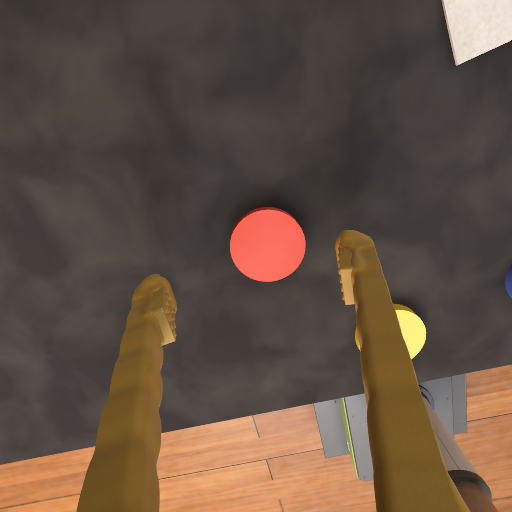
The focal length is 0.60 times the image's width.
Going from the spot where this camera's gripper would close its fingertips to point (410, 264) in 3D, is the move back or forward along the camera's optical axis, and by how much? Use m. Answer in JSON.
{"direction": "forward", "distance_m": 0.024}

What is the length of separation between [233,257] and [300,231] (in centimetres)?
4.2

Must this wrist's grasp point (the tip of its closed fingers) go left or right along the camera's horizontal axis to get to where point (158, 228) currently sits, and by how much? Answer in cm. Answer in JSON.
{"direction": "left", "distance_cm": 5.7}

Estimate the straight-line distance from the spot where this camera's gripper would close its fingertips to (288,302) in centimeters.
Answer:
4.4

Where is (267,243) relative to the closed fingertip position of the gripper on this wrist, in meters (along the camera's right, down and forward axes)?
(0.008, -0.017, 0.009)

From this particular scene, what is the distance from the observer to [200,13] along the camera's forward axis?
0.150m

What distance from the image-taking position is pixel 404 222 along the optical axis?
18.7cm

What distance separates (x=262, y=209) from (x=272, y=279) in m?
0.043

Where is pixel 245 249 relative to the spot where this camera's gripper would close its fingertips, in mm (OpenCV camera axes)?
(-5, -13, 10)

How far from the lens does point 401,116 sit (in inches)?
6.59

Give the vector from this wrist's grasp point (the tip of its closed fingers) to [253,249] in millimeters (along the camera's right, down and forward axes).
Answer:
(0, -13, 10)

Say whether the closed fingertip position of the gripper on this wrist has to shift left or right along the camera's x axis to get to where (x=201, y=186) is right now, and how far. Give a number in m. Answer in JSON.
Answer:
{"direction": "left", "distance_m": 0.030}

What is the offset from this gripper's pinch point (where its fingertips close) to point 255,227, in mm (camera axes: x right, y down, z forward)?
(1, -26, 5)

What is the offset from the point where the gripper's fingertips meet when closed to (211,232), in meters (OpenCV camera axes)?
(-0.025, -0.023, 0.014)

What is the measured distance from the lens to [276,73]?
0.523 ft

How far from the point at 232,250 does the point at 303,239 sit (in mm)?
42

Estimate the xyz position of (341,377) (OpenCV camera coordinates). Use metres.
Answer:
(0.062, 0.087, 0.226)

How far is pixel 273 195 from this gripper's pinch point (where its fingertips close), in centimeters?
4.6

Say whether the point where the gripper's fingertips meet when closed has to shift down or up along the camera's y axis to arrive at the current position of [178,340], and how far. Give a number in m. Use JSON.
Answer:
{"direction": "down", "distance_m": 0.048}

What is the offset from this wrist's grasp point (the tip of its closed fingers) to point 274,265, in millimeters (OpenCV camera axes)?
(12, -4, 13)
